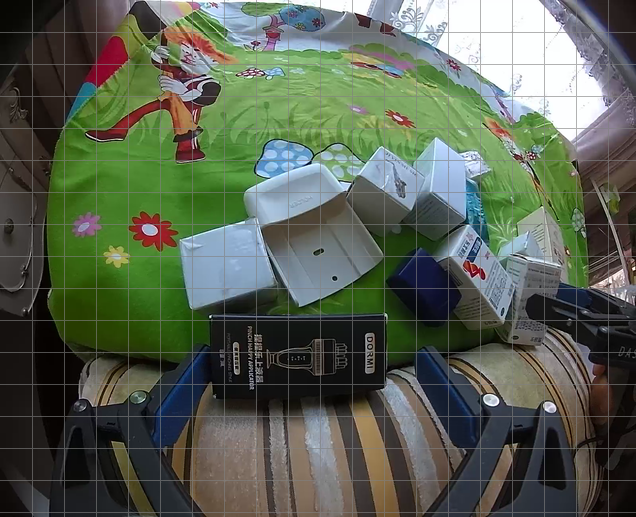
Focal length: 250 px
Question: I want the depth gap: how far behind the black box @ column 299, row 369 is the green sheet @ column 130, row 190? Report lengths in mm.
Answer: Close to 29 mm.

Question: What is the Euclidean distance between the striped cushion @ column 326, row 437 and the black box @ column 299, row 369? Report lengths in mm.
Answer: That's roughly 35 mm.

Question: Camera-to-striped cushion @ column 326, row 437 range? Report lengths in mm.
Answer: 92 mm or so.

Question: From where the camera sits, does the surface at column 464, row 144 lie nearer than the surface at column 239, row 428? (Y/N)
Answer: N.

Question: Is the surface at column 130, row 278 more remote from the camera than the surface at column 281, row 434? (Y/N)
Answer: Y.

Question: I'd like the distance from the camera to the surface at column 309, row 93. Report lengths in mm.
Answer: Somewhere near 228 mm.

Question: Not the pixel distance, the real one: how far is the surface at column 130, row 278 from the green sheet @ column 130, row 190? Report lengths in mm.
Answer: About 68 mm.

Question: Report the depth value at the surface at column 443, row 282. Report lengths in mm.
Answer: Roughly 147 mm.

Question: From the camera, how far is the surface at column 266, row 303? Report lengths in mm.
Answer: Its depth is about 137 mm.

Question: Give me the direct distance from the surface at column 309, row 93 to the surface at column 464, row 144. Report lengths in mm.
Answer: Close to 222 mm.

